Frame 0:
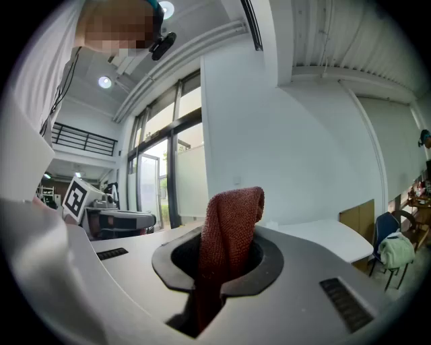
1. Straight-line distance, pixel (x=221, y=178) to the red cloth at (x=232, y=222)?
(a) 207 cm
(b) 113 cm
(b)
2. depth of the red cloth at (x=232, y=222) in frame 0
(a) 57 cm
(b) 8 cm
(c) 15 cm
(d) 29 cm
(b)
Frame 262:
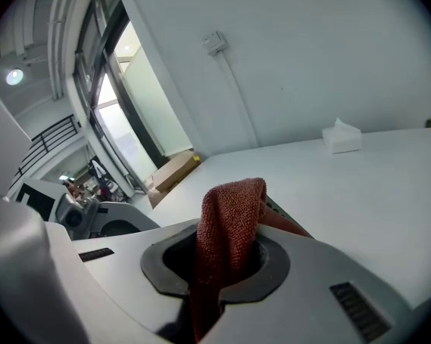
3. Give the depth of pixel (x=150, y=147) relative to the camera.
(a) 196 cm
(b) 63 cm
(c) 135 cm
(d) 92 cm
(c)
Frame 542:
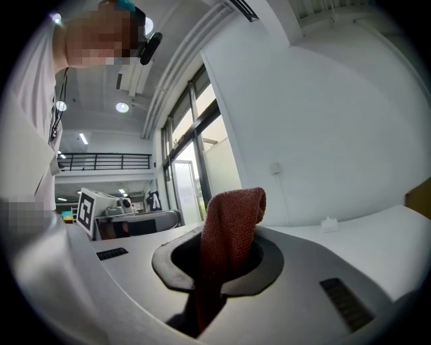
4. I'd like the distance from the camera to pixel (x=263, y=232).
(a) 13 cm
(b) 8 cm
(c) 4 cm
(b)
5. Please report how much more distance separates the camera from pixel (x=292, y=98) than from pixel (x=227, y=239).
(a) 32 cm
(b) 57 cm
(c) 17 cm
(b)
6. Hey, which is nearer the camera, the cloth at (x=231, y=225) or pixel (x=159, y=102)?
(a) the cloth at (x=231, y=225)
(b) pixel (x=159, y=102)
(a)
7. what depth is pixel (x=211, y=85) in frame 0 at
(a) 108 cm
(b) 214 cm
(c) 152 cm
(c)
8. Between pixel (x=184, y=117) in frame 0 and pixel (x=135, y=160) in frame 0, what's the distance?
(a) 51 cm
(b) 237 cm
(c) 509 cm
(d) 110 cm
(b)
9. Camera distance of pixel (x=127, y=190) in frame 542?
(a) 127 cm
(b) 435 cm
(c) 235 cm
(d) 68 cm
(b)
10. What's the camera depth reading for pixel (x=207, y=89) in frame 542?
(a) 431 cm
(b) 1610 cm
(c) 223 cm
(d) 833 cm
(c)
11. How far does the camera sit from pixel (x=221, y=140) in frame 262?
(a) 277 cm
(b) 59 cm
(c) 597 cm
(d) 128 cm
(b)
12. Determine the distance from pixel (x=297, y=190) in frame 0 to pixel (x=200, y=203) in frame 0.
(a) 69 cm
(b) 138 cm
(b)
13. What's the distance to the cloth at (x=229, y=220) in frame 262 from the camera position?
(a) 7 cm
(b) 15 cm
(a)
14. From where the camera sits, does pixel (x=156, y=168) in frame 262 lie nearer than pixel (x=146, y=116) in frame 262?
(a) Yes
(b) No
(b)
